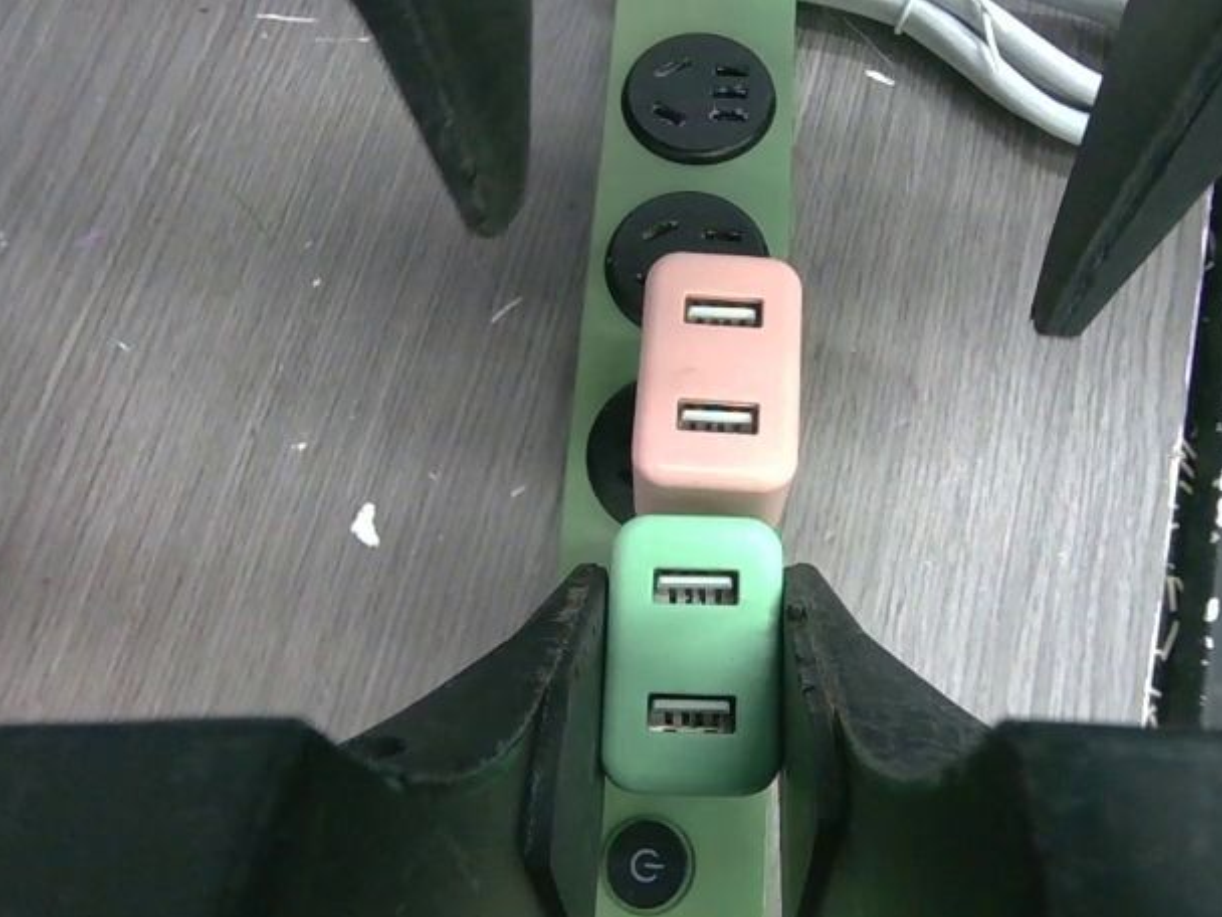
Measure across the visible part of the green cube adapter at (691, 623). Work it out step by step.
True size ≈ 3.9 cm
Edge pixels: (690, 795), (693, 517)
Size in the image = √((693 - 690)² + (795 - 517)²) = 278 px
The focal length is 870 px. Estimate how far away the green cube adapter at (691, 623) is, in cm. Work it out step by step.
Distance from the camera = focal length × true size / size in the image = 870 × 3.9 / 278 = 12.2 cm
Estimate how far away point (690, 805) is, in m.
0.162
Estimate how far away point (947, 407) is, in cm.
22.0
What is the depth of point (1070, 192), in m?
0.130
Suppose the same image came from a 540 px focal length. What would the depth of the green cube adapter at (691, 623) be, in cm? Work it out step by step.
Distance from the camera = focal length × true size / size in the image = 540 × 3.9 / 278 = 7.6 cm
